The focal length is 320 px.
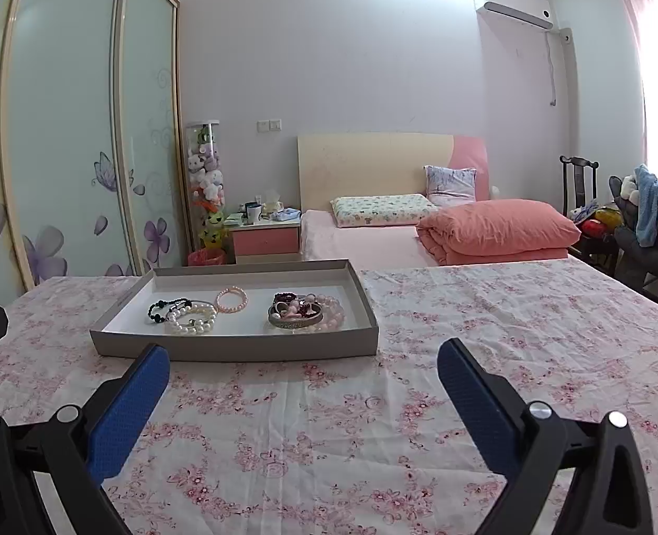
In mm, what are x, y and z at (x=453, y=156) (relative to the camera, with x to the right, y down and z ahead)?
(951, -817, 2202)

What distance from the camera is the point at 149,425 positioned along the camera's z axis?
0.719 feet

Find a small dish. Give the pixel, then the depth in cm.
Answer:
(303, 320), 35.9 cm

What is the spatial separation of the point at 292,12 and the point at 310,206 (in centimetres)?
149.7

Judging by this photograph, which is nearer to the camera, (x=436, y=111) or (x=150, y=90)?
(x=150, y=90)

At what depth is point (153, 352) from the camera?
0.09 meters

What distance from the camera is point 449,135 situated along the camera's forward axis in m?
2.17

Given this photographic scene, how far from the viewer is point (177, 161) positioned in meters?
2.05

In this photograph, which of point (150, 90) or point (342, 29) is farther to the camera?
point (342, 29)

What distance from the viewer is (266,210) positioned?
7.057ft

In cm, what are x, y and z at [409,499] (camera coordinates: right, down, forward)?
(5.6, 15.2, 16.6)

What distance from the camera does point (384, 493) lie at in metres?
0.17

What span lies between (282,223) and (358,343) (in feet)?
5.76

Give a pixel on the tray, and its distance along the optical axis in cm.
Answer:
[232, 348], 30.3 cm

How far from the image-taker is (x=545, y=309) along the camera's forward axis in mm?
377

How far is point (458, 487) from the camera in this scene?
0.17 m

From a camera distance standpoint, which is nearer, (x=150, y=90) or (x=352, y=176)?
(x=150, y=90)

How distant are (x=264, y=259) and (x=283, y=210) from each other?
371 millimetres

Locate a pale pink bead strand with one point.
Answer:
[331, 312]

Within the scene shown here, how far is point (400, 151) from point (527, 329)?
2.07m
